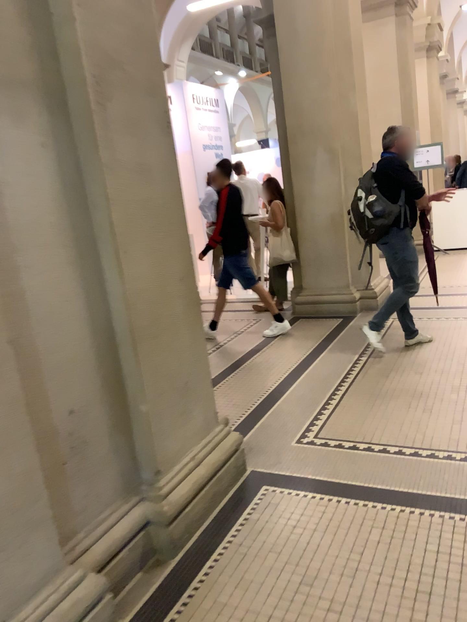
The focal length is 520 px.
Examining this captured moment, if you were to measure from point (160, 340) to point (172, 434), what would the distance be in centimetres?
44

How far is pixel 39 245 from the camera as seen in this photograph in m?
1.79

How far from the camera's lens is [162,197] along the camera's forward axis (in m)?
2.31

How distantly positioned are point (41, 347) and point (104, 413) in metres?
0.43

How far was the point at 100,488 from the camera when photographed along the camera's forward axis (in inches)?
80.3

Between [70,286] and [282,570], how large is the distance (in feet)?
4.41

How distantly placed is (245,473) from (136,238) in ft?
4.51

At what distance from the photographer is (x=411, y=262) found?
4141 millimetres

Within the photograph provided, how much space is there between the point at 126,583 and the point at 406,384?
231 centimetres

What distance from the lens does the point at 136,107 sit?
2135 mm

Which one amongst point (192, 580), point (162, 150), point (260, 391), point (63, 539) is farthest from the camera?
point (260, 391)

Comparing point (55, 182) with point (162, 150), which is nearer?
point (55, 182)

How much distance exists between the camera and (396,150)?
13.3 feet

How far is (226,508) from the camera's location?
8.02ft

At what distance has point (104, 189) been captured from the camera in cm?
197

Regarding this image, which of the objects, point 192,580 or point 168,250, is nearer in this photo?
point 192,580

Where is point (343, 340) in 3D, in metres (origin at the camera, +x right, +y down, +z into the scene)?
(0.99, 0.28, 4.76)

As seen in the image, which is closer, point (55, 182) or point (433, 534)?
point (55, 182)

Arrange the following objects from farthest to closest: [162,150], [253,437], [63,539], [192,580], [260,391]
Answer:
[260,391] > [253,437] > [162,150] > [192,580] > [63,539]

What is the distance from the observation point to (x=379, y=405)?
3.31 meters

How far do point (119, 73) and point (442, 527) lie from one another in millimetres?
2242

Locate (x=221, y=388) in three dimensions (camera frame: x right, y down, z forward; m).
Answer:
(-0.10, 0.60, 3.91)

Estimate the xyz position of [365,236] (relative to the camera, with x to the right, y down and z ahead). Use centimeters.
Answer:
(103, -58, 409)
